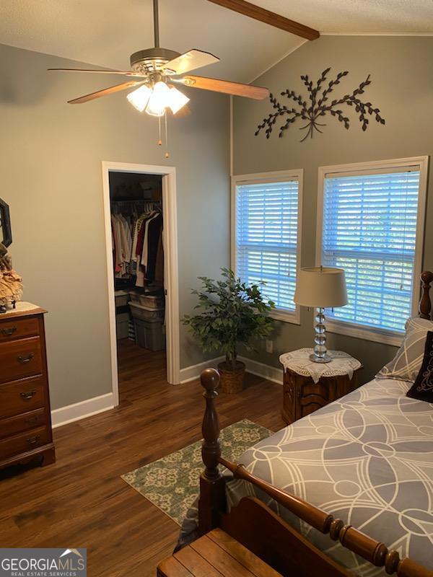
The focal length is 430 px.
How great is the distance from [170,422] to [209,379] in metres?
1.94

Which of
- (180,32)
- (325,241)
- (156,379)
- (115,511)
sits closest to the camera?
(115,511)

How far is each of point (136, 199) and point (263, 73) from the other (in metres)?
2.27

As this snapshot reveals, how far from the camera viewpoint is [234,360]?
4172 millimetres

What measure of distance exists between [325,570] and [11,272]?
2433 mm

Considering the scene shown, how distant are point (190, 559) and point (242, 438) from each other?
1671 millimetres

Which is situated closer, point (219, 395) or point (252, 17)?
point (252, 17)

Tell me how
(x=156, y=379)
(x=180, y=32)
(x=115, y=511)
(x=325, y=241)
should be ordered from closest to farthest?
1. (x=115, y=511)
2. (x=180, y=32)
3. (x=325, y=241)
4. (x=156, y=379)

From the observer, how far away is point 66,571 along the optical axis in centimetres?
212

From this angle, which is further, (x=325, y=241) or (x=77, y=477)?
(x=325, y=241)

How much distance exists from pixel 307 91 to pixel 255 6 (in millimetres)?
1000

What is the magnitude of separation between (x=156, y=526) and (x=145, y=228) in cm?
328

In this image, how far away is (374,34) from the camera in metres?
3.18

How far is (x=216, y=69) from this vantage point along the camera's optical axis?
3.82 metres

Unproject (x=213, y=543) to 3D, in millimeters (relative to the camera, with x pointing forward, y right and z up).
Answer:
(1717, -10, -1010)

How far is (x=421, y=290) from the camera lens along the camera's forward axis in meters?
3.13

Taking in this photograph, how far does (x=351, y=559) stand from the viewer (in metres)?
1.42

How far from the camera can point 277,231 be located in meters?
4.16

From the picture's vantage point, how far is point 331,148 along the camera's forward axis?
3607mm

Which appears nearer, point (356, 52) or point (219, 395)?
point (356, 52)

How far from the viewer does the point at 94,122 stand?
343 cm

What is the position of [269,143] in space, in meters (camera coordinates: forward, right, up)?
(4.09, 0.50, 1.36)

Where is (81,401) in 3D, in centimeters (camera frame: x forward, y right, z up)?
(363, -113, -95)
